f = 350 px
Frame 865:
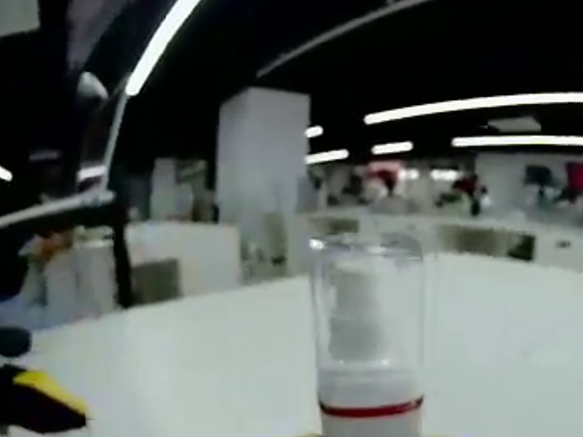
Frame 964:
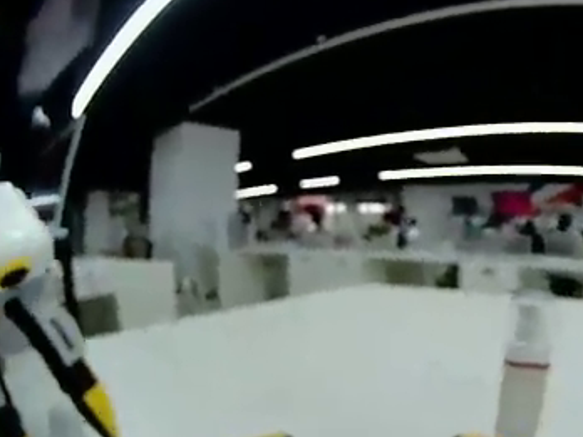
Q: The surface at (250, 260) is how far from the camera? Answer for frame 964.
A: 3.842 m
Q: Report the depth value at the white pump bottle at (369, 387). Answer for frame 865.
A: 0.081 m
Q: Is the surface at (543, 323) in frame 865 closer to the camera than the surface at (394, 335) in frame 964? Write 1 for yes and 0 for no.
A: 1
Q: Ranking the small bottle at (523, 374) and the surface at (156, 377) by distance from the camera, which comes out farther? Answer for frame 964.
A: The surface at (156, 377)
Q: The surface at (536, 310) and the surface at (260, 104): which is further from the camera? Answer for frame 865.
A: The surface at (260, 104)
